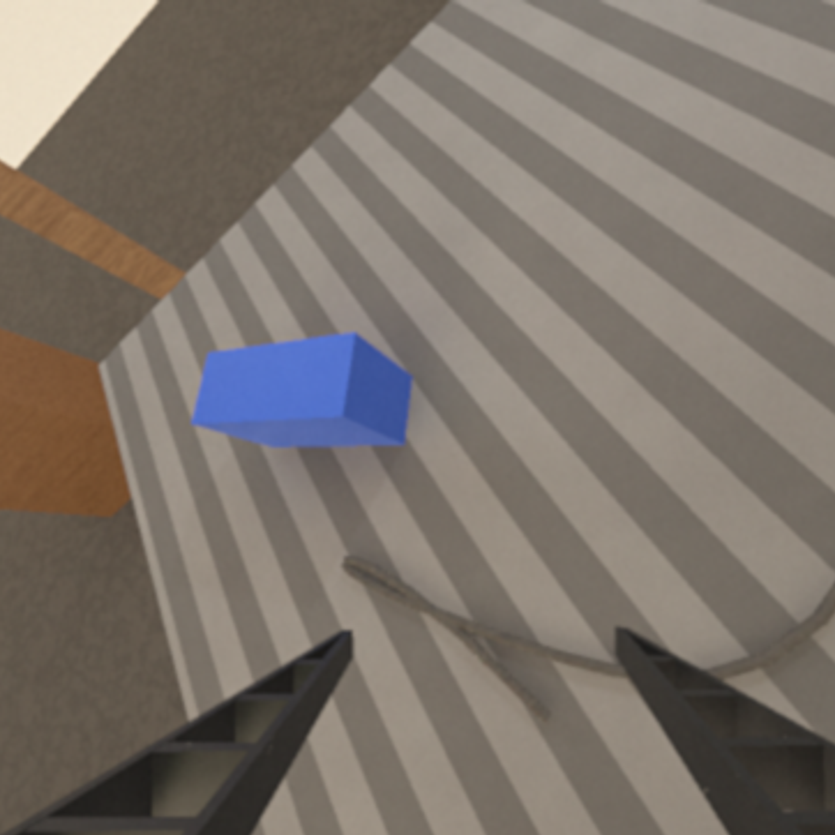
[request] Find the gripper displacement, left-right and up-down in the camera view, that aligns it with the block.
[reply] 0.094 metres to the left and 0.092 metres up, roughly.
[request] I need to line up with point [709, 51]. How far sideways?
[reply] Estimate: 0.138 metres to the right.
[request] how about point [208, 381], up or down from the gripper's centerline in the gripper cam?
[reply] Up, toward point [208, 381].
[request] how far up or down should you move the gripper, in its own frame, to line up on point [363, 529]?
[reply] About 0.012 metres up.
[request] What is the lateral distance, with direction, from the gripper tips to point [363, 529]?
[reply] Should be 0.074 metres to the left.
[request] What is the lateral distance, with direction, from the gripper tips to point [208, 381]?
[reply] It's 0.166 metres to the left.
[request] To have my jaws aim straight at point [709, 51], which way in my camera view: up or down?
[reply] Up, toward point [709, 51].
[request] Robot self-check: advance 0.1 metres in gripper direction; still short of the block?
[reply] no
